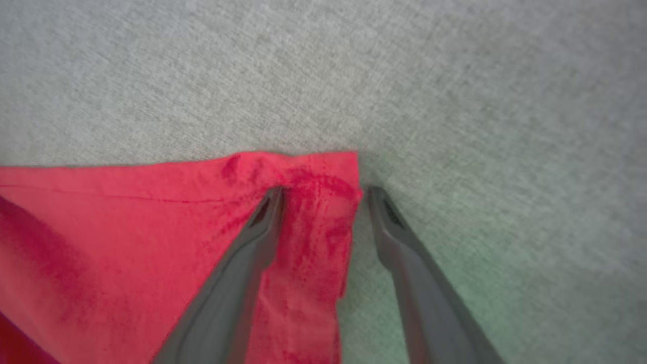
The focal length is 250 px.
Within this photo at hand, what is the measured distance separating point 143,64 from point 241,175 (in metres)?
0.057

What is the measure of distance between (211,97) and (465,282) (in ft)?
0.390

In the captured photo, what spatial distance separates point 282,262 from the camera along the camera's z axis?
0.336 feet

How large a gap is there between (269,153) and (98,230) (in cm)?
10.2

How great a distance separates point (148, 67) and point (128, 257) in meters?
0.090

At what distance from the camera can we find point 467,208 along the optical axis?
8.6 centimetres

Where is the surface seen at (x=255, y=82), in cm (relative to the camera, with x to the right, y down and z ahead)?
(-2.4, -3.4, 8.8)

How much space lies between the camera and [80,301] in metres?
0.129

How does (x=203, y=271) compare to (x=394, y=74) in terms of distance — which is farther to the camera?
(x=203, y=271)

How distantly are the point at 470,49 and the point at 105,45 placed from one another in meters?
0.135

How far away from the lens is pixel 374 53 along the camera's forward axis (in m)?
0.080

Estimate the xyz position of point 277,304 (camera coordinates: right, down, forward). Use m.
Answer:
(-0.020, 0.056, 0.107)

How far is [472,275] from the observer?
0.091 meters

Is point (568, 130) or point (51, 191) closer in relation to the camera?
point (568, 130)

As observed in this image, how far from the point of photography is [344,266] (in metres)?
0.099

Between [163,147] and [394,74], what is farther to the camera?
[163,147]

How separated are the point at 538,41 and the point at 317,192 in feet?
0.281

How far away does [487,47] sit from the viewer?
0.244ft

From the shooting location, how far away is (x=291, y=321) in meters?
0.106

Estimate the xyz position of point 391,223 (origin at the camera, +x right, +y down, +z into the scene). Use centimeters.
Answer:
(2.4, 1.5, 8.3)

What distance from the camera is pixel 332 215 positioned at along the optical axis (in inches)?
3.74
